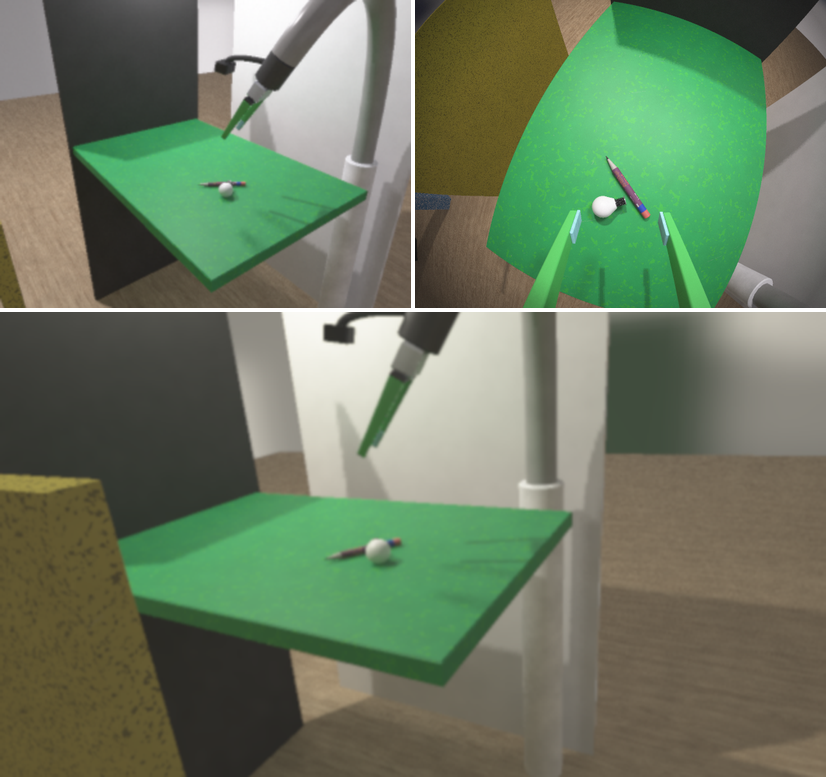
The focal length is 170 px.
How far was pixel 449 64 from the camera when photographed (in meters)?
0.245

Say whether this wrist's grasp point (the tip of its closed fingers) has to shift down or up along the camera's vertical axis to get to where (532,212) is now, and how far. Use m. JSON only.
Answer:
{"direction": "down", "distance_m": 0.057}

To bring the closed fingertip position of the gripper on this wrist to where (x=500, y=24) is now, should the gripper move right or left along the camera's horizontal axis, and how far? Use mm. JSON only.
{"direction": "left", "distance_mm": 363}

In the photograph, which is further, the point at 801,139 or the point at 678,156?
the point at 801,139

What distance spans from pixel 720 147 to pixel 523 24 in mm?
706

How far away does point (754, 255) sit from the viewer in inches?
15.54

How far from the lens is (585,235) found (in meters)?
0.279

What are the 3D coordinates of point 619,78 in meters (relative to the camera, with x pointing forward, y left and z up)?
(0.344, 0.003, 0.159)

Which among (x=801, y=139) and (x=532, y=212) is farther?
(x=801, y=139)

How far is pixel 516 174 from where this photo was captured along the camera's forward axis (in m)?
0.299

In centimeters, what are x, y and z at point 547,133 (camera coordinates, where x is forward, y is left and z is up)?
(31.7, 14.2, 4.1)

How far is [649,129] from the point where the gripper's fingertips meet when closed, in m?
0.217

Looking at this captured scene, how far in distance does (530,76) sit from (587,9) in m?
1.393

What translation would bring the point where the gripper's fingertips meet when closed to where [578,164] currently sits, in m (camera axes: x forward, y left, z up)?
(0.171, 0.075, 0.032)

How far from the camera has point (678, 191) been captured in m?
0.298

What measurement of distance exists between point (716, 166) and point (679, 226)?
0.135m

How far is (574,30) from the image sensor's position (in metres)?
1.264

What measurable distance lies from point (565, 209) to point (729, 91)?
0.443 meters

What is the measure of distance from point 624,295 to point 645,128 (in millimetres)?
325

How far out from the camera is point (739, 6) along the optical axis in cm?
26.7

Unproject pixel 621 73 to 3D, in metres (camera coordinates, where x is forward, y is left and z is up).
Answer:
(0.347, -0.002, 0.173)

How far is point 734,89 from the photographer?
0.349 meters

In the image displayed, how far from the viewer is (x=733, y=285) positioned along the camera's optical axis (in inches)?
11.81

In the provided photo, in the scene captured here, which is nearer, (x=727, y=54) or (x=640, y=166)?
(x=640, y=166)

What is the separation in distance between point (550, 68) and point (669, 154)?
71.5 cm
